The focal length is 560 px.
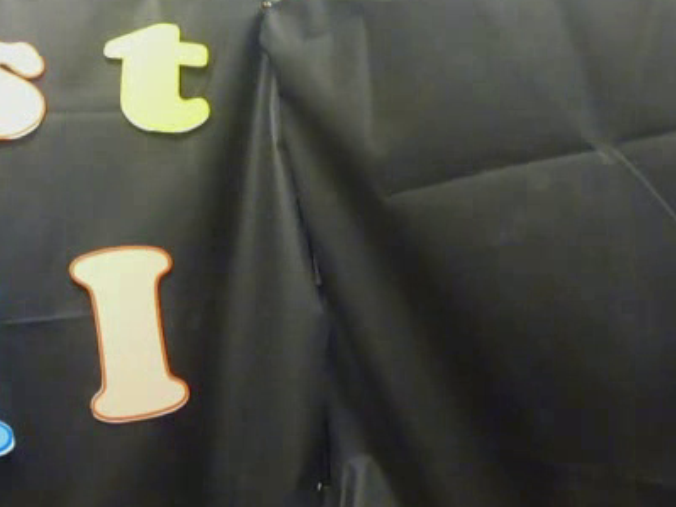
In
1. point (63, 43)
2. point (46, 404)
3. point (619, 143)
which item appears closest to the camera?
point (619, 143)

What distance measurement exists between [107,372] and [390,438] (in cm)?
44.6

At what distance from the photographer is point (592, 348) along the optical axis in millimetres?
512

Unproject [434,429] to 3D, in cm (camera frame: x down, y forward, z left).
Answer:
(26.5, 68.1, -13.9)

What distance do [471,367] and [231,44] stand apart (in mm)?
804

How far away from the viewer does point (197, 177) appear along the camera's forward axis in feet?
2.886

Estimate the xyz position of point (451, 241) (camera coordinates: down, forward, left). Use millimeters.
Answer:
(-19, 652, -141)

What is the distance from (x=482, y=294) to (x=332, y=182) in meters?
0.335

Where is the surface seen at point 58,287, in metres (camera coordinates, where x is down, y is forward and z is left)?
(0.049, 0.703, 0.409)

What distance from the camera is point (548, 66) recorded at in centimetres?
54.3

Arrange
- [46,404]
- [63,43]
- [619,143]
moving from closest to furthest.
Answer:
[619,143], [46,404], [63,43]

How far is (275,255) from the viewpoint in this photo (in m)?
0.904

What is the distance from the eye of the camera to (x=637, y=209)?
1.563 feet

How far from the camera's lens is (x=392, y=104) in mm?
724

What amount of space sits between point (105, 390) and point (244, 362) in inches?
9.43

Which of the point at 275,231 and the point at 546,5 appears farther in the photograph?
the point at 275,231

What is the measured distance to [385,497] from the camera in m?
0.773

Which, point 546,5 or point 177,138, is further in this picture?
point 177,138

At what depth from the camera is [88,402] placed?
69.1 centimetres

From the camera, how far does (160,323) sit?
78.8 centimetres

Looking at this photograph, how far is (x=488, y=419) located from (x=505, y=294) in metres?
0.178

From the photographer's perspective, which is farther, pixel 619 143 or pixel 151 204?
pixel 151 204

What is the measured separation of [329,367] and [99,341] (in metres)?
0.376
